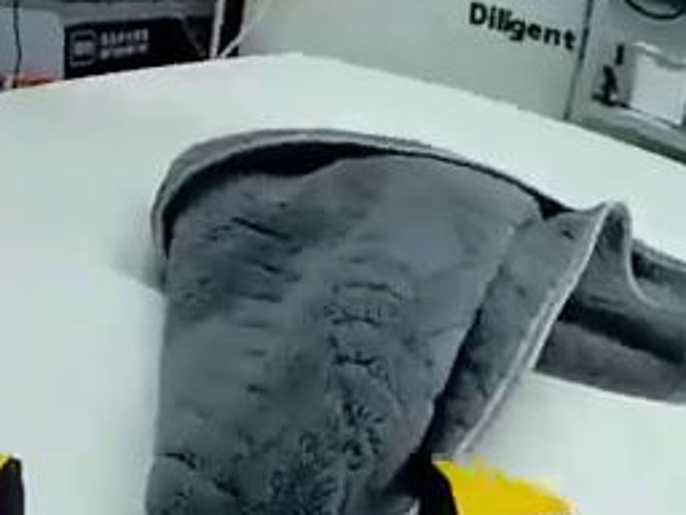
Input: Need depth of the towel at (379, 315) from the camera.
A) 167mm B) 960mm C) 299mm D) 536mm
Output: A) 167mm
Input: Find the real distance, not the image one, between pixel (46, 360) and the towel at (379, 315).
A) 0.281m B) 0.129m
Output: B) 0.129m
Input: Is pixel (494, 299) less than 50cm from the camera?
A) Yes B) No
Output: A) Yes
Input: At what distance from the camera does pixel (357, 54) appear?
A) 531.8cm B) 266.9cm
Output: B) 266.9cm
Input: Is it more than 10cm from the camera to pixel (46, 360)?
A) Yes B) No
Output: A) Yes
